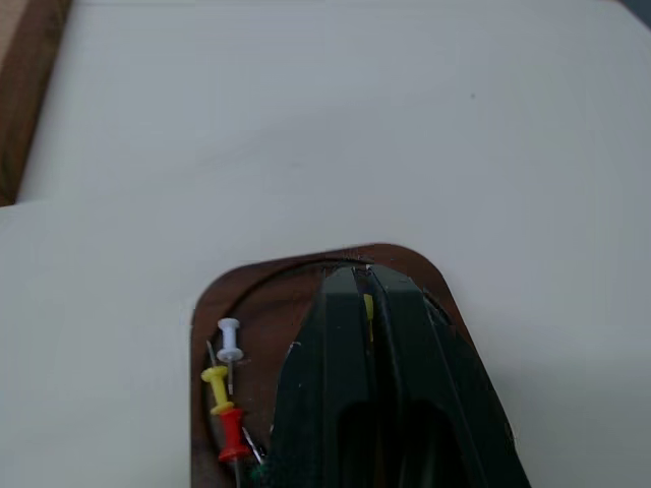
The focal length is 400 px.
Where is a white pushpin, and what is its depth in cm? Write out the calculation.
Location: (229, 341)
Opposite edges: (229, 318), (229, 393)
Size in the image = 393 - 318 = 75 px
Real size: about 2.3 cm
Distance from the camera = focal length * real size / size in the image = 400 * 2.3 / 75 = 12.3 cm
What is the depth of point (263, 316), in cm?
13.3
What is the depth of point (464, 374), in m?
0.06
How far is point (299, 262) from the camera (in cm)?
14.6
